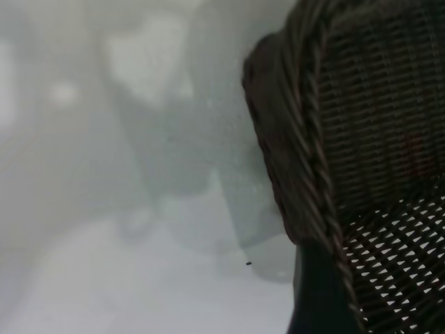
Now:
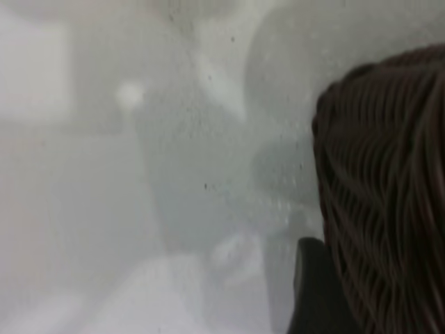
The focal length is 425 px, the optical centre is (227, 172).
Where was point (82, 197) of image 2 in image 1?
[75, 157]
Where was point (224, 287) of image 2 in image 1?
[196, 215]
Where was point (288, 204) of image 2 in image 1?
[234, 144]
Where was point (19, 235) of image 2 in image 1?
[33, 191]
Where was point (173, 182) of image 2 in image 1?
[142, 138]
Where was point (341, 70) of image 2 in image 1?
[256, 35]
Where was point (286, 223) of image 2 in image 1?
[235, 159]
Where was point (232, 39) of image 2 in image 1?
[168, 23]
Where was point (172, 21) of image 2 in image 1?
[120, 15]
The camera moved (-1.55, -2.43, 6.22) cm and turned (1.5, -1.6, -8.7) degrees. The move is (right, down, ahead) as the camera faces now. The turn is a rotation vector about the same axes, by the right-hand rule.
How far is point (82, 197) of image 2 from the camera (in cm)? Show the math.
In image 1: (75, 157)
Lens distortion: small
Without the rotation = (75, 157) rotated by (-1.5, 1.6, 8.7) degrees = (92, 147)
Shift in y = 147 - 197 = -50 px
Pixels from centre = 147 - 172 = -25 px
Depth = (focal length * move down - pixels from centre * move ahead) / shift = (425 * (-2.43) - (-25) * 6.22) / (-50) = (-1032.75 - (-155.5)) / (-50) = -877.25 / (-50) = 17.5 cm
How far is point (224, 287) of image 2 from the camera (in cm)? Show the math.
In image 1: (196, 215)
Lens distortion: small
Without the rotation = (196, 215) rotated by (-1.5, 1.6, 8.7) degrees = (201, 222)
Shift in y = 222 - 287 = -65 px
Pixels from centre = 222 - 172 = 50 px
Depth = (focal length * move down - pixels from centre * move ahead) / shift = (425 * (-2.43) - 50 * 6.22) / (-65) = (-1032.75 - 311) / (-65) = -1343.75 / (-65) = 20.7 cm
